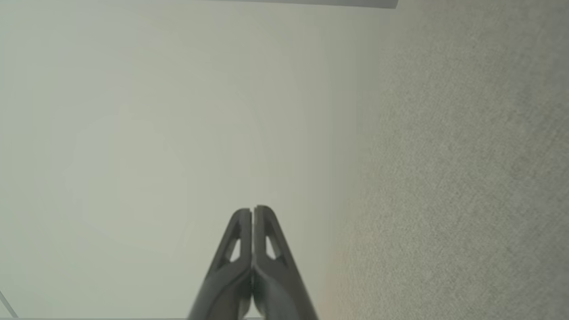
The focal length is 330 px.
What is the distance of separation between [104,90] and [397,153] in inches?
22.60

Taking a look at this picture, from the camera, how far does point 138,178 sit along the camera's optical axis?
2.417 feet

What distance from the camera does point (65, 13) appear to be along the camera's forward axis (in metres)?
0.551

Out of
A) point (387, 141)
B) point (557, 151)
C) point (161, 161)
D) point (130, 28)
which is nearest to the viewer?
point (557, 151)

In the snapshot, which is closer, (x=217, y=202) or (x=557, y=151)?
(x=557, y=151)

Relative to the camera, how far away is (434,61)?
0.253 meters

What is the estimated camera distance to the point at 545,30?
0.160 metres

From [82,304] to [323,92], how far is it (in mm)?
948

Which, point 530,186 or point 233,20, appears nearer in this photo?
point 530,186

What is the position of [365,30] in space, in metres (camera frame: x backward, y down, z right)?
(-0.630, -0.231, 0.143)

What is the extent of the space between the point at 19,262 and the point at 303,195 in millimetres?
810

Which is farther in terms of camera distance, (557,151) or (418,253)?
(418,253)

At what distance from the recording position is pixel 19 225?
29.89 inches

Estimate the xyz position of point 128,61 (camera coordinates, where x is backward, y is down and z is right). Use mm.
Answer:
(-606, -185, -292)

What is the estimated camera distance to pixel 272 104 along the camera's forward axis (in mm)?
686

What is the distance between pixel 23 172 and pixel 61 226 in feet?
0.553

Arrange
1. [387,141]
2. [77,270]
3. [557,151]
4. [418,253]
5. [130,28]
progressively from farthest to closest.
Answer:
1. [77,270]
2. [130,28]
3. [387,141]
4. [418,253]
5. [557,151]

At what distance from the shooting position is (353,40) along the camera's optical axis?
2.088 feet

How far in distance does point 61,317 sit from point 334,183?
96.1 centimetres

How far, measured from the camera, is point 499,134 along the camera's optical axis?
0.602ft

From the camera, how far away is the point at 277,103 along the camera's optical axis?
685 mm

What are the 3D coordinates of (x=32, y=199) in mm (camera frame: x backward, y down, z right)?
(-729, 93, -611)

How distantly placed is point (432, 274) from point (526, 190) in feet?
0.311
